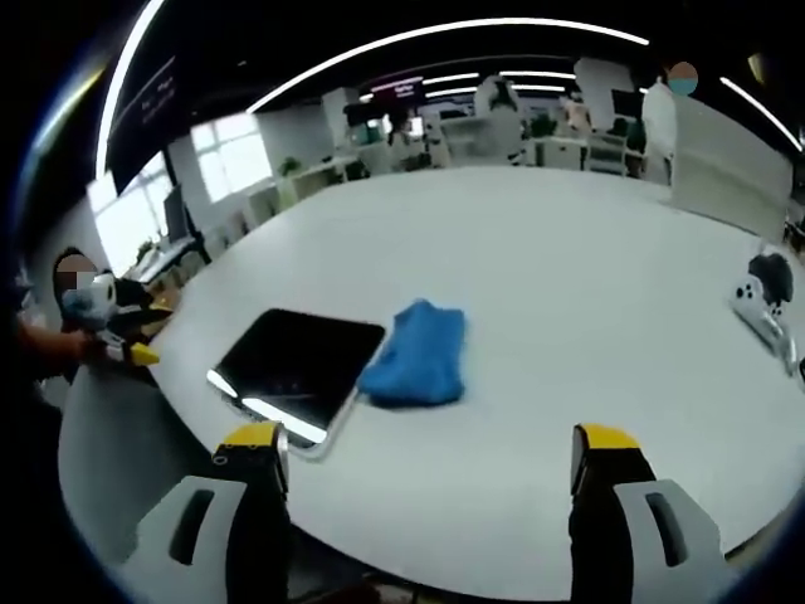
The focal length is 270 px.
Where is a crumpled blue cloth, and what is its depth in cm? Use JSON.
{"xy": [419, 352], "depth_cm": 23.2}
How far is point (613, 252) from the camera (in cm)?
33.9
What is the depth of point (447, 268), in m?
0.380
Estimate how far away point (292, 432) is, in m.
0.203
